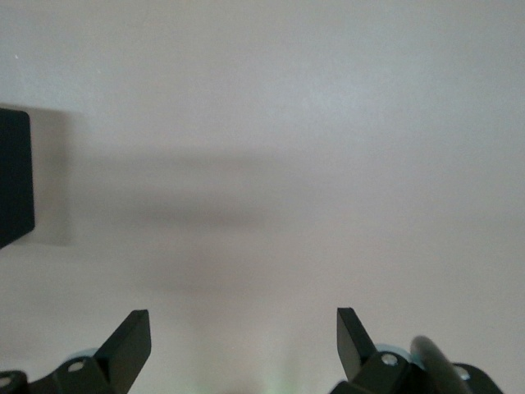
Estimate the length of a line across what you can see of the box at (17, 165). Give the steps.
Actual size ≈ 22.4 cm
Endpoints: (17, 110), (17, 239)
Apparent size = 239 - 110 = 129 px
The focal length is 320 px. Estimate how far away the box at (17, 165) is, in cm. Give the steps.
Depth = focal length * actual size / apparent size = 320 * 22.4 / 129 = 55.6 cm
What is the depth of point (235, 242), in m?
0.59
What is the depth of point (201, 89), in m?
0.53
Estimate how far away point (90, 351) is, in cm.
64.9
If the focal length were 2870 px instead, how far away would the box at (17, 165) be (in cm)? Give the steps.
Depth = focal length * actual size / apparent size = 2870 * 22.4 / 129 = 498.4 cm
